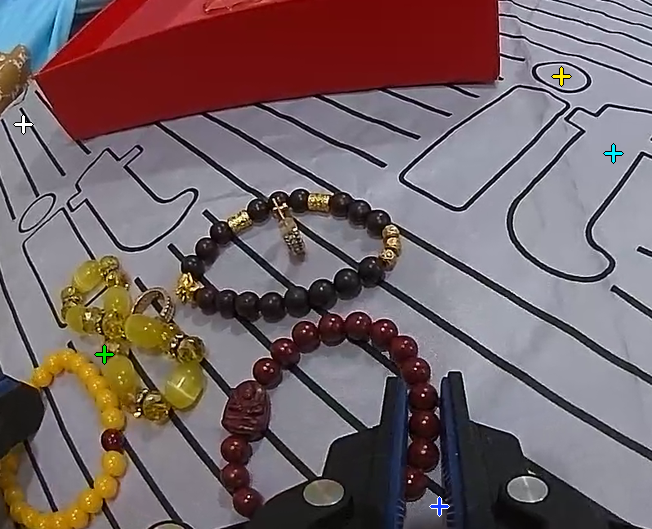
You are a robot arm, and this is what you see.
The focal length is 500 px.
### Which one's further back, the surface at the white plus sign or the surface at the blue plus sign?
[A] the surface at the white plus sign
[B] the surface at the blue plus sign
[A] the surface at the white plus sign

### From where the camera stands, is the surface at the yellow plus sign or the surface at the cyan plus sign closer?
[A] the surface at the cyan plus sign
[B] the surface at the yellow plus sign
[A] the surface at the cyan plus sign

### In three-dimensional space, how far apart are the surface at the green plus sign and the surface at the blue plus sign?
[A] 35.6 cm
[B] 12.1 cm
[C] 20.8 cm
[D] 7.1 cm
[B] 12.1 cm

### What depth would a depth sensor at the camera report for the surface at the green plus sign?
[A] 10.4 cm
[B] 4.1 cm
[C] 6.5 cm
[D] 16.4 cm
[D] 16.4 cm

